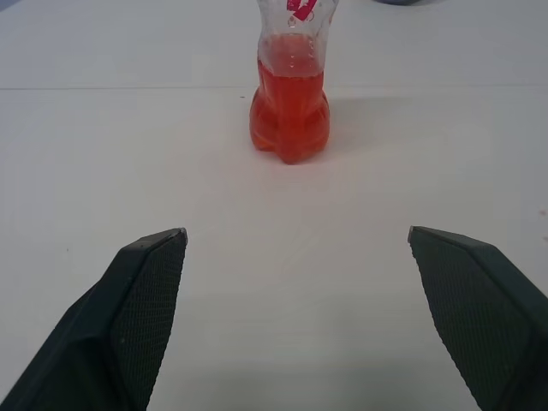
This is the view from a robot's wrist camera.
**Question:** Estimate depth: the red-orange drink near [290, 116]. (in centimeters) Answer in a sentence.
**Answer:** The distance between the lens and the red-orange drink near [290, 116] is 21.8 centimeters.

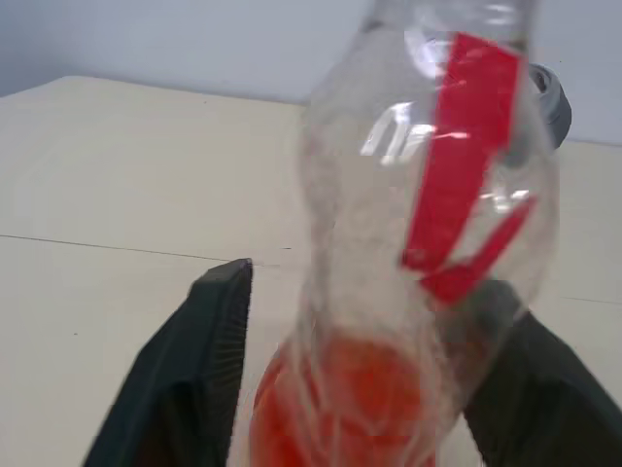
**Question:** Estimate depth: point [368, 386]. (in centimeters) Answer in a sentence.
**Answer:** The distance between the lens and point [368, 386] is 7.5 centimeters.

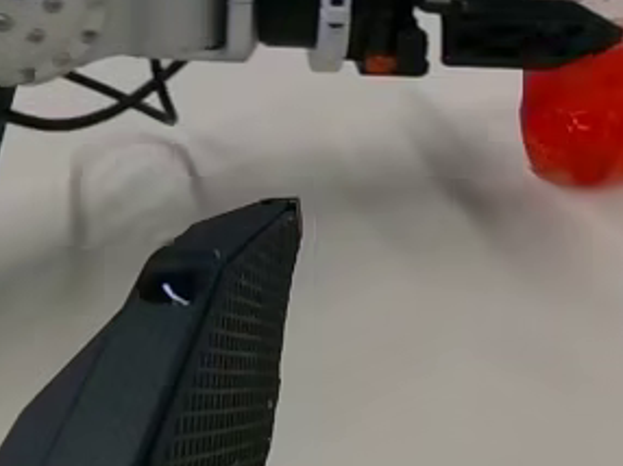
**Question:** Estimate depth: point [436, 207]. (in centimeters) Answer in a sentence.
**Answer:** The distance between the lens and point [436, 207] is 36.7 centimeters.

